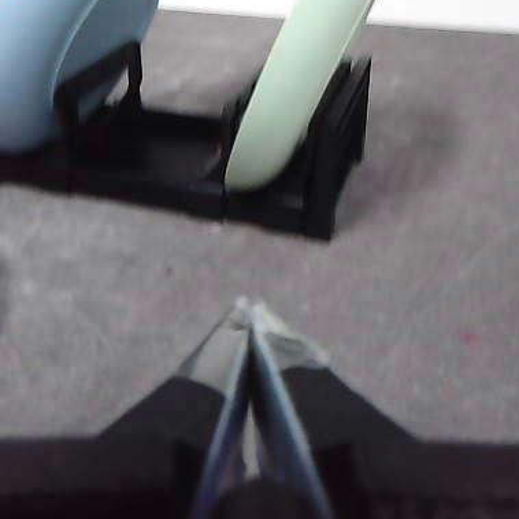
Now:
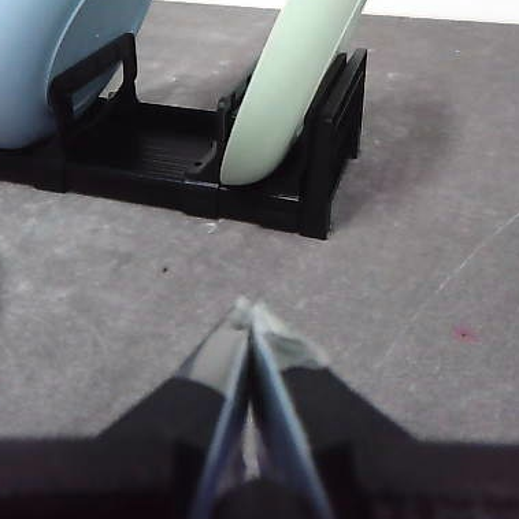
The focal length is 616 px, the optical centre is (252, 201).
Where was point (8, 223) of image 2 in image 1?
[14, 226]
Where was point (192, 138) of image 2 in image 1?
[196, 144]
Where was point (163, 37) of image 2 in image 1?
[168, 45]
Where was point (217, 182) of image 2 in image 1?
[221, 187]
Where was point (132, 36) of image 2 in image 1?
[137, 44]
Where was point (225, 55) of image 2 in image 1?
[229, 62]
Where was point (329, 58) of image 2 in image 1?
[333, 67]
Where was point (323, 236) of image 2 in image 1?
[327, 239]
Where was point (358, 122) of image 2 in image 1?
[361, 128]
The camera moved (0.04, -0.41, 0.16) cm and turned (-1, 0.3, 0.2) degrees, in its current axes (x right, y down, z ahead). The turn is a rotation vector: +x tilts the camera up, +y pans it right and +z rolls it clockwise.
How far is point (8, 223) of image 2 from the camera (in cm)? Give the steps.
Same point in image 1: (14, 226)
Lens distortion: small
With the camera's turn undone = (14, 226) rotated by (1, -0.3, -0.2) degrees = (10, 216)
Disparity in y = 216 − 223 = -7 px, too small to triangulate
Depth ≈ 38.7 cm
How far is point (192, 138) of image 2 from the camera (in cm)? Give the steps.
Same point in image 1: (196, 144)
Lens distortion: small
With the camera's turn undone = (196, 144) rotated by (1, -0.3, -0.2) degrees = (192, 133)
Disparity in y = 133 − 138 = -5 px, too small to triangulate
Depth ≈ 47.4 cm
